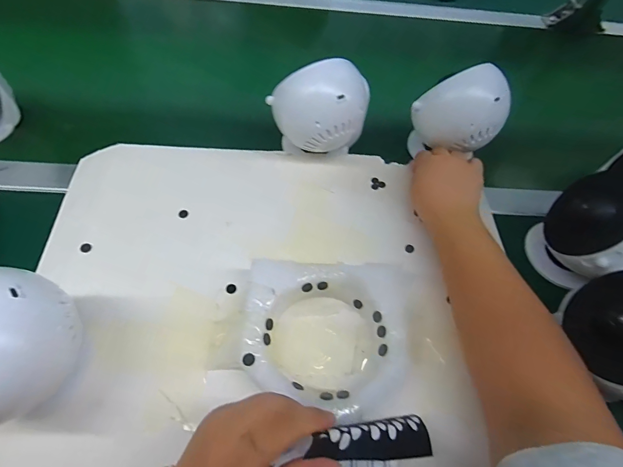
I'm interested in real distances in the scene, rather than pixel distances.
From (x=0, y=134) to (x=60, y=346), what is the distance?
34.8 centimetres

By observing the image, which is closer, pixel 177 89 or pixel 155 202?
pixel 155 202

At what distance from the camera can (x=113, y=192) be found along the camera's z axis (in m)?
0.408

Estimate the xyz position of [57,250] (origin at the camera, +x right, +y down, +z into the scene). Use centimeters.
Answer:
(-26.0, 1.7, 37.2)

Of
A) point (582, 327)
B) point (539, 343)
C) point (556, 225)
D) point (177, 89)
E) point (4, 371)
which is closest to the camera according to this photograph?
point (4, 371)

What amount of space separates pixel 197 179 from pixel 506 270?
0.338 m

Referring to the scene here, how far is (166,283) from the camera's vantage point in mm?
371

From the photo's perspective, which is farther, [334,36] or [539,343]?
[334,36]

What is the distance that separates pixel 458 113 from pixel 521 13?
51.0 centimetres

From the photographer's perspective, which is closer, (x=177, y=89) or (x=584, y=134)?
(x=584, y=134)

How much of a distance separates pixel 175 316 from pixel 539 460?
1.003 feet

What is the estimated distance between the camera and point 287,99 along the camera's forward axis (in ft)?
1.282

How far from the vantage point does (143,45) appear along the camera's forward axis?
39.91 inches

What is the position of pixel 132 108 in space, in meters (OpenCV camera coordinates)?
(-0.553, -0.387, 1.119)

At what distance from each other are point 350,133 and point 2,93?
412 millimetres

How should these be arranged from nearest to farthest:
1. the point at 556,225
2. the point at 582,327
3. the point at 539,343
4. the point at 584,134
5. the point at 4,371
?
the point at 4,371 → the point at 539,343 → the point at 582,327 → the point at 556,225 → the point at 584,134

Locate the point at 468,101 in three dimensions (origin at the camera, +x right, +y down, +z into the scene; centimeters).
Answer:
(17.1, -14.4, 39.7)

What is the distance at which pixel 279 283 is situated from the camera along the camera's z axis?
1.090 ft

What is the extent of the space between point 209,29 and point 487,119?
0.910 meters

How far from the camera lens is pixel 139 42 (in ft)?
3.284

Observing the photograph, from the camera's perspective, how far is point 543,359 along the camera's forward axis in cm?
26.8

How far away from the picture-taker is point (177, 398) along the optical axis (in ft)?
1.029

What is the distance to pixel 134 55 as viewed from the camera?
1.023m
